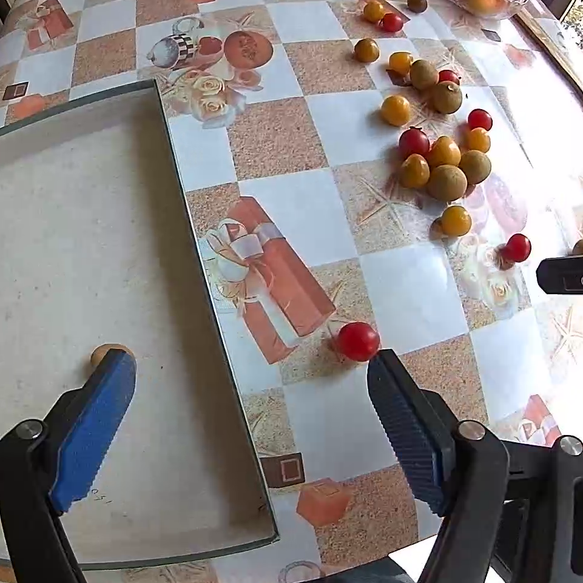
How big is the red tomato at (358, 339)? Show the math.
Real size ~ 2.2 cm
Edges: (358, 321), (358, 361)
Size in the image = 361 - 321 = 40 px
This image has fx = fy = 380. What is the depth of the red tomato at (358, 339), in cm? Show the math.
Distance from the camera = focal length * real size / size in the image = 380 * 2.2 / 40 = 20.9 cm
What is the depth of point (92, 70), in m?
0.286
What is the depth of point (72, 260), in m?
0.223
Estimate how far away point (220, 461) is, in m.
0.188
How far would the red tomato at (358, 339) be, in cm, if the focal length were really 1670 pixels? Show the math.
Distance from the camera = focal length * real size / size in the image = 1670 * 2.2 / 40 = 91.9 cm
